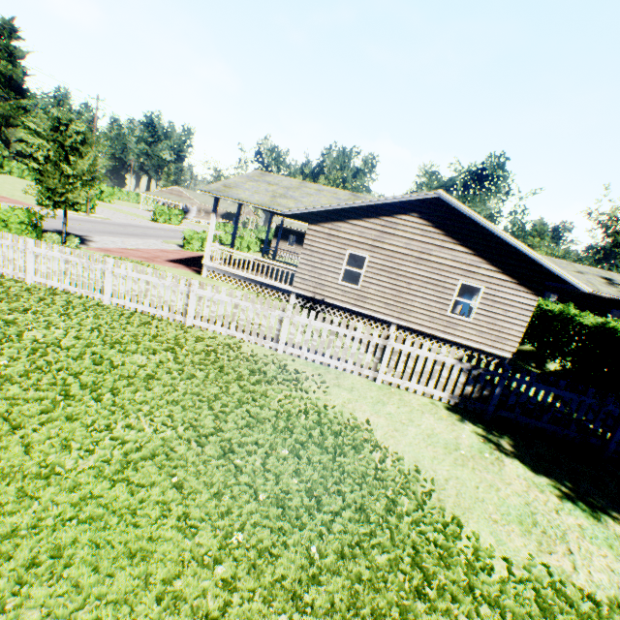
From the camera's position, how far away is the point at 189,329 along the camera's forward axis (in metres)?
7.73

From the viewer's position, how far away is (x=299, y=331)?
7375mm

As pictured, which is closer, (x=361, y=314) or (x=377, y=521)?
(x=377, y=521)

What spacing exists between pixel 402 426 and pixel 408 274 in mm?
9333

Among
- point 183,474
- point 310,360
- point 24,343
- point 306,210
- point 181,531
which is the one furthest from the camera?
point 306,210

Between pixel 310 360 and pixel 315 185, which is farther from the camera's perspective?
pixel 315 185

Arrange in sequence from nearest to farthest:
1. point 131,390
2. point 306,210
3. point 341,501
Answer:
point 341,501
point 131,390
point 306,210

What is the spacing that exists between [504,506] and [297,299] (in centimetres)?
1332

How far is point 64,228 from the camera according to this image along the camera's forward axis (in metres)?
16.8

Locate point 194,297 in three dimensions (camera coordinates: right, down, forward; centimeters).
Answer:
(-286, -30, 766)

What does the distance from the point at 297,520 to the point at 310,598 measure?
0.70 meters

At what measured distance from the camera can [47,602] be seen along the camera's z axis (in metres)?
2.14

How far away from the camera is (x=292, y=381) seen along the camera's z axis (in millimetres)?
6117

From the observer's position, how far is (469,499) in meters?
4.24

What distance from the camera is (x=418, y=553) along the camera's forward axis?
3191 mm

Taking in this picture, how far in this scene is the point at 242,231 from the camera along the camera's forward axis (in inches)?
2778

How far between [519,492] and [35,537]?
5.86 meters

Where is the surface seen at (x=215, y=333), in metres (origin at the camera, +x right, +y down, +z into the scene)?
(-2.36, 0.59, 7.73)

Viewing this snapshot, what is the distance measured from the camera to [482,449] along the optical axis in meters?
5.56

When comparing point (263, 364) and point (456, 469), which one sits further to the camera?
point (263, 364)

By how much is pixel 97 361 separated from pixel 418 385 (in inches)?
250

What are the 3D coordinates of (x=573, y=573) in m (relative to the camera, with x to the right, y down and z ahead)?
(2.99, 2.99, 3.52)

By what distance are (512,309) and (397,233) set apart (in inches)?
226
